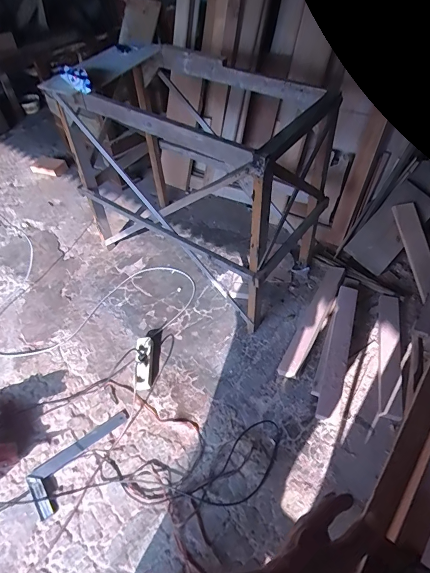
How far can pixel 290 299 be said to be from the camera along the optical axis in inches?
63.82

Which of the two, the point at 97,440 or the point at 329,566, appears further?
the point at 97,440

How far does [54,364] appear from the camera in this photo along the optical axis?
4.872ft

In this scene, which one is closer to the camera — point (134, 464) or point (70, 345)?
point (134, 464)

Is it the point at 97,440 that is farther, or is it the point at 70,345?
the point at 70,345

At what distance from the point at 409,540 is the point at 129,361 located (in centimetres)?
114.2

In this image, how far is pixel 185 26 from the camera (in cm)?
187.6

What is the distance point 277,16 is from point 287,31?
0.262ft

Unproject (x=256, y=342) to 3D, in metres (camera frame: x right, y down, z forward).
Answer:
(0.167, 0.224, 1.492)

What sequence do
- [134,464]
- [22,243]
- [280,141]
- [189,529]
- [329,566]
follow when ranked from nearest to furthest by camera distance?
[329,566]
[280,141]
[189,529]
[134,464]
[22,243]

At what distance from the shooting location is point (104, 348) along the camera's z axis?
59.34 inches

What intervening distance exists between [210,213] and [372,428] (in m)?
1.35

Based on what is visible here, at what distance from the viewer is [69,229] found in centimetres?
203.9

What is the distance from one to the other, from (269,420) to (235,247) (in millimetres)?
850

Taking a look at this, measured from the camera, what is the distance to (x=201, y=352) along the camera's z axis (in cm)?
147.2

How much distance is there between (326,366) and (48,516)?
40.38 inches

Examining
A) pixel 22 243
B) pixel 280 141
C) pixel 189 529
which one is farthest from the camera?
pixel 22 243

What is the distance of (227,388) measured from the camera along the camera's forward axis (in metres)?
1.37

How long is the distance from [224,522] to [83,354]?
802 mm

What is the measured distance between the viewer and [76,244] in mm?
1915

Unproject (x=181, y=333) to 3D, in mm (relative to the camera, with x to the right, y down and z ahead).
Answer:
(-136, 194, 1531)

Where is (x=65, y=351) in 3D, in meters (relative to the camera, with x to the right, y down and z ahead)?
(-0.607, 0.263, 1.514)

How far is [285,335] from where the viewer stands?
1.50m
